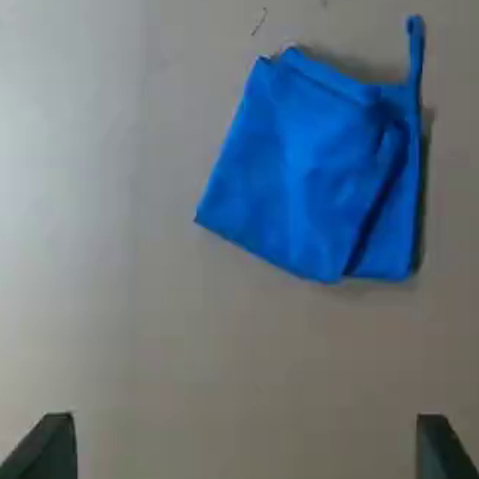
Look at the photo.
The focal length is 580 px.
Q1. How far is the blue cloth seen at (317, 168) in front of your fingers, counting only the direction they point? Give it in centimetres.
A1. 25.7 centimeters

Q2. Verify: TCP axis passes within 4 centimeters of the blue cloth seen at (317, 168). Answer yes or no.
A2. No

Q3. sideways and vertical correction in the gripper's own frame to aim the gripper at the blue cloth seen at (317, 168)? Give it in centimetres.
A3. Right: 3.3 centimeters; up: 6.0 centimeters

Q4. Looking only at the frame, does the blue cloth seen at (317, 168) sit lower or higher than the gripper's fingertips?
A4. Higher

